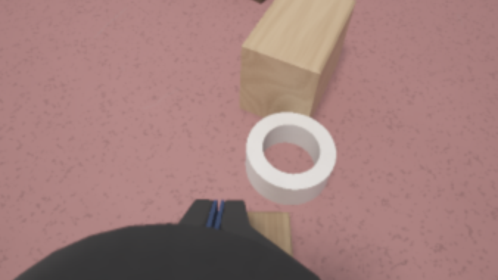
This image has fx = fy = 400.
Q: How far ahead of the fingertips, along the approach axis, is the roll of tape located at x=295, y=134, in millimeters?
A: Looks like 91 millimeters.
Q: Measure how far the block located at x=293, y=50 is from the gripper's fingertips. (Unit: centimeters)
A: roughly 10.2 centimeters
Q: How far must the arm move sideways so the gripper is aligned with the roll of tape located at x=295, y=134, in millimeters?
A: Roughly 38 millimeters right.
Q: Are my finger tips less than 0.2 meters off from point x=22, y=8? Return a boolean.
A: false
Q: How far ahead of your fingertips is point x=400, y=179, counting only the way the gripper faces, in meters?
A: 0.085 meters or so.
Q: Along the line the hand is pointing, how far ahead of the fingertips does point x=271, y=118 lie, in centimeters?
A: About 8.7 centimeters along the axis.
